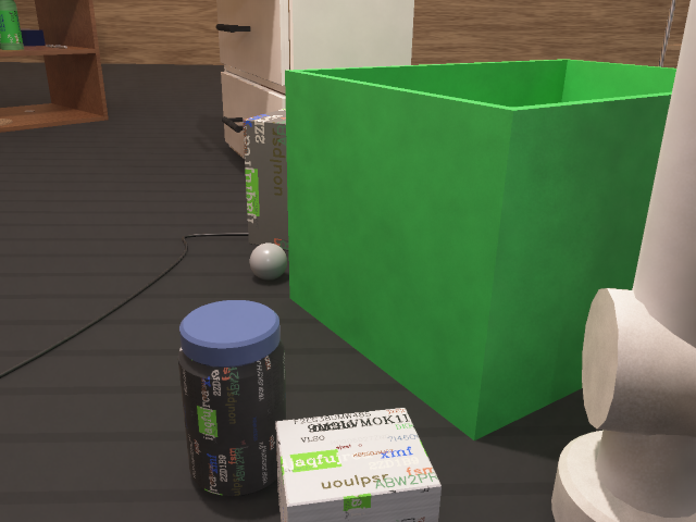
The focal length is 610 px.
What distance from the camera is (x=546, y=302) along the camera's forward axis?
405mm

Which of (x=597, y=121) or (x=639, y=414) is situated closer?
(x=639, y=414)

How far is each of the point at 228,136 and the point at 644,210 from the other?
929mm

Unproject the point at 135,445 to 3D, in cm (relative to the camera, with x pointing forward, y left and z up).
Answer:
(40.1, 14.1, -12.2)

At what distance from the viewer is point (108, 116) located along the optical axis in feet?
5.261

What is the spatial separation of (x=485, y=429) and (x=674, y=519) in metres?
0.131

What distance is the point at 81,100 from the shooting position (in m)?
1.612

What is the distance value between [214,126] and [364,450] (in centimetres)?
130.2

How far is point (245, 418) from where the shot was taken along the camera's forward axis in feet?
1.096

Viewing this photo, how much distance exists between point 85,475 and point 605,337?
31.3cm

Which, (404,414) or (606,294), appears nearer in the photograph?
(606,294)

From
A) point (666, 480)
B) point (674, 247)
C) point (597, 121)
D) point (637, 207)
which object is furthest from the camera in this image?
point (637, 207)

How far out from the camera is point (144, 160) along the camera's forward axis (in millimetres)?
1152

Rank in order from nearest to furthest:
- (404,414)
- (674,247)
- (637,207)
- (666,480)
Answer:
(674,247)
(666,480)
(404,414)
(637,207)

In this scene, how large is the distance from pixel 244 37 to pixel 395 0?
0.932 ft

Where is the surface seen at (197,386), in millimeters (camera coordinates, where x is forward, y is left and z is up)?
(328, 82, -68)

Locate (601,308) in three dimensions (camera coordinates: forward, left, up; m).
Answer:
(0.309, -0.130, -0.024)

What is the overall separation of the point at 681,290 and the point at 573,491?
126 mm

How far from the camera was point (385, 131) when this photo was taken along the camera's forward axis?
1.393 feet

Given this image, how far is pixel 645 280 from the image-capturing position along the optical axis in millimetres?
284

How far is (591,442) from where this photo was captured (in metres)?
0.358

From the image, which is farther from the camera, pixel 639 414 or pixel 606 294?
pixel 606 294

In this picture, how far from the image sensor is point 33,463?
0.383 m
